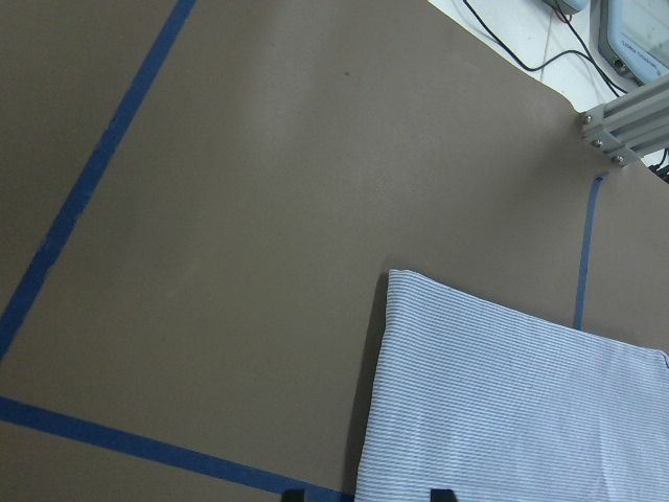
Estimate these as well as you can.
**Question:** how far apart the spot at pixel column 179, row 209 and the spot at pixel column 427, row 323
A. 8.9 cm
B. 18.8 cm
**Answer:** B

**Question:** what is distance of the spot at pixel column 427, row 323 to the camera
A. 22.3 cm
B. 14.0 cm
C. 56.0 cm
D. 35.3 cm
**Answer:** D

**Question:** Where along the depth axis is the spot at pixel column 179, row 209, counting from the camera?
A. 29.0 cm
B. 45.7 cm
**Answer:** A

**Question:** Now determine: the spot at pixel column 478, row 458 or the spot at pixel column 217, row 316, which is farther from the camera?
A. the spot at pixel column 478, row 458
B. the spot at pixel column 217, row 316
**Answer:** A

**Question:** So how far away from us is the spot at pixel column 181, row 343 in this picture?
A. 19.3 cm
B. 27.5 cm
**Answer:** B

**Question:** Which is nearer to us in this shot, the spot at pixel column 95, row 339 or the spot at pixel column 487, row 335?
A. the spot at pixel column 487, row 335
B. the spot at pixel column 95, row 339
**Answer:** B

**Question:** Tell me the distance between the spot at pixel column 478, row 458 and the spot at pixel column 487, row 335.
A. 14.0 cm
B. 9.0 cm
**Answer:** B

